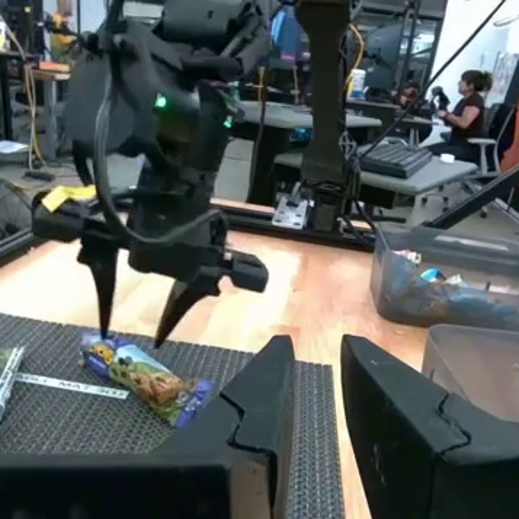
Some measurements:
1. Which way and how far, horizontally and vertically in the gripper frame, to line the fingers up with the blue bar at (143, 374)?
4.2 in to the left, 5.6 in down
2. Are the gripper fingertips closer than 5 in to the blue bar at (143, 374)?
no
